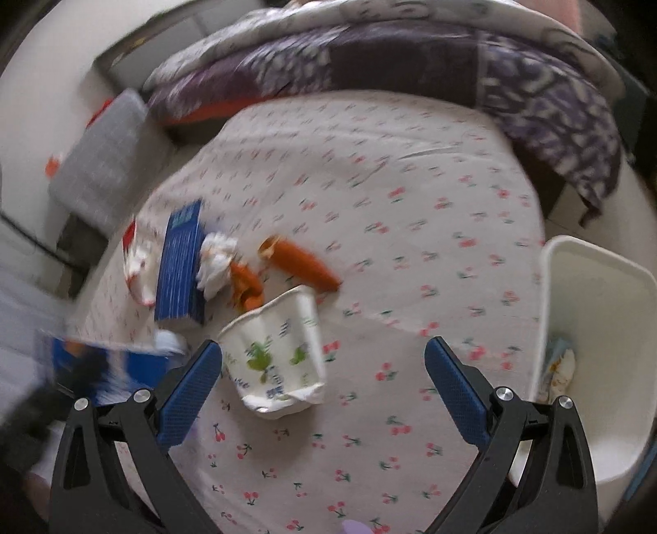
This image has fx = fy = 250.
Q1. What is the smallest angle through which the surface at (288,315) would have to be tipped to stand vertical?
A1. 82°

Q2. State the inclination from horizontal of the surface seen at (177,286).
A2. 3°

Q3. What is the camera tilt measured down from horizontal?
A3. 59°

